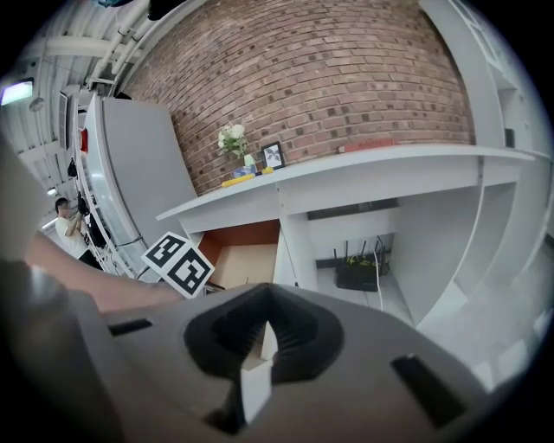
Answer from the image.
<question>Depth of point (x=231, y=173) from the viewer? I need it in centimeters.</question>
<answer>approximately 79.7 centimeters</answer>
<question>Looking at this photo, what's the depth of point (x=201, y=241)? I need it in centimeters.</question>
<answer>approximately 39.1 centimeters</answer>
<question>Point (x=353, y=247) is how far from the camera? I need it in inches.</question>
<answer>approximately 30.2 inches</answer>
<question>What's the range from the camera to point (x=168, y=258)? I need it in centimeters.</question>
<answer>approximately 14.6 centimeters</answer>
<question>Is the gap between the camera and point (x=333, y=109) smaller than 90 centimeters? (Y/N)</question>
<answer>Y</answer>
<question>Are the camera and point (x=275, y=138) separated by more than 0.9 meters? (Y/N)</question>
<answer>N</answer>
